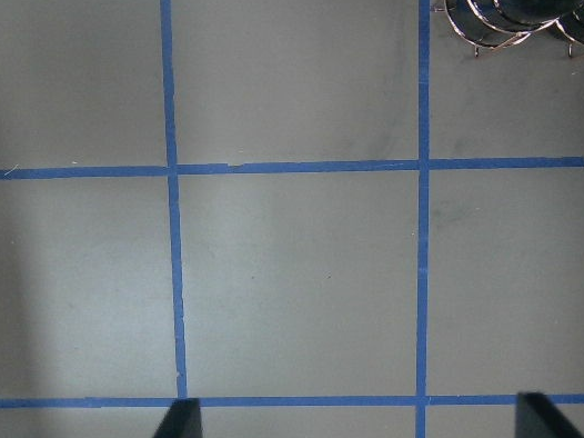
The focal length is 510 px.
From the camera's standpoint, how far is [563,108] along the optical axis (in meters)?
0.469

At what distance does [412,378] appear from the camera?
516 mm

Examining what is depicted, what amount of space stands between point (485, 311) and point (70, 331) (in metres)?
0.420

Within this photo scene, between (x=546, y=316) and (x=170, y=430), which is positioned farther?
(x=546, y=316)

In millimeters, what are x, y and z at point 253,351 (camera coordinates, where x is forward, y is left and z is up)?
(526, 39, -135)

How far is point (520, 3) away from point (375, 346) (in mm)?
336

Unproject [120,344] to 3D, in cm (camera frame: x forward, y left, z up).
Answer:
(53.6, 17.5, -12.8)

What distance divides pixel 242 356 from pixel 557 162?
36.4cm

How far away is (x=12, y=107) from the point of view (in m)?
0.511

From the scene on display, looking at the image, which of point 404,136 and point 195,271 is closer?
point 404,136

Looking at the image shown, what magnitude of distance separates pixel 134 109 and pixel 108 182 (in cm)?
7.7

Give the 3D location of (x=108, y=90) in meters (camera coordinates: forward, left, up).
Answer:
(0.501, 0.176, 0.123)

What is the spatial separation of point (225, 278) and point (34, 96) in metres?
0.255

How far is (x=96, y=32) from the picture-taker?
0.495 metres

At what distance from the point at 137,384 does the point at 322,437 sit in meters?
0.199

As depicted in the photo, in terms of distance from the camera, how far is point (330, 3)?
47.4 cm

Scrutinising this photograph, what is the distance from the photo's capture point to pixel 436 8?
1.529ft

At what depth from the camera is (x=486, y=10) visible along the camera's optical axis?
353mm

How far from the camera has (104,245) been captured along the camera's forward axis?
20.57 inches

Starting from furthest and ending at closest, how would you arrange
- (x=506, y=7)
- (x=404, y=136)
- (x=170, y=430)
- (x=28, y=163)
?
1. (x=28, y=163)
2. (x=404, y=136)
3. (x=506, y=7)
4. (x=170, y=430)

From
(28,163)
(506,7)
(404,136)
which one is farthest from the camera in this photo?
(28,163)

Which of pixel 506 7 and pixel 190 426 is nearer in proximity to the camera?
pixel 190 426

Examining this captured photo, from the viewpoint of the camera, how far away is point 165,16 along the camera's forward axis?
19.19 inches
